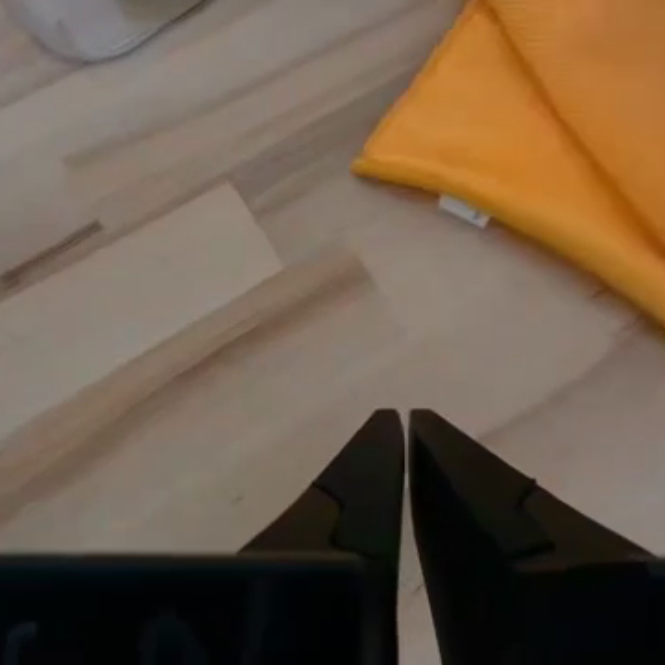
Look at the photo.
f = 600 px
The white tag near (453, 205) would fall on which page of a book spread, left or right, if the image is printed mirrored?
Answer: left
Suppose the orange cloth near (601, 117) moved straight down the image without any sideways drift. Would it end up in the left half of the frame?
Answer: no
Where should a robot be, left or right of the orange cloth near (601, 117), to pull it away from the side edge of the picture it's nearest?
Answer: left
